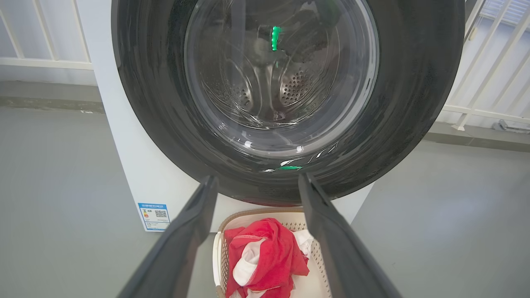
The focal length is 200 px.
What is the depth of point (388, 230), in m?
0.638
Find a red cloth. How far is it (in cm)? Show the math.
Location: (282, 263)
Edge pixels: (229, 259), (303, 257)
Size in the image = sqrt((303 - 229)^2 + (259 - 257)^2) = 74 px
Actual size ≈ 15.6 cm
Distance = focal length * actual size / size in the image = 200 * 15.6 / 74 = 42.2 cm
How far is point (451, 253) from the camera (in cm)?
58.1
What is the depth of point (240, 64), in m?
0.351
